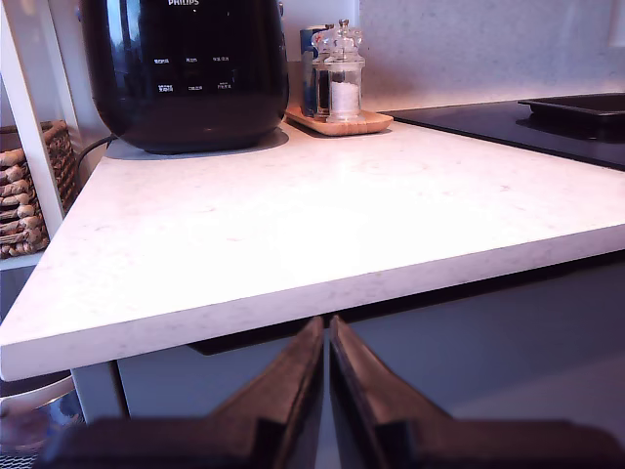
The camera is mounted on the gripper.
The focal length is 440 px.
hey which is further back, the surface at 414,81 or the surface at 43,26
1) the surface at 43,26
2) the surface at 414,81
2) the surface at 414,81
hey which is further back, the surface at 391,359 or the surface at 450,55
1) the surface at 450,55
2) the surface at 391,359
1) the surface at 450,55
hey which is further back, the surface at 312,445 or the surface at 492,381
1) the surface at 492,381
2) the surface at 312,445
1) the surface at 492,381
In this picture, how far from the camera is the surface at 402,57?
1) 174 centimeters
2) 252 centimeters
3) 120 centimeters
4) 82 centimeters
4) 82 centimeters
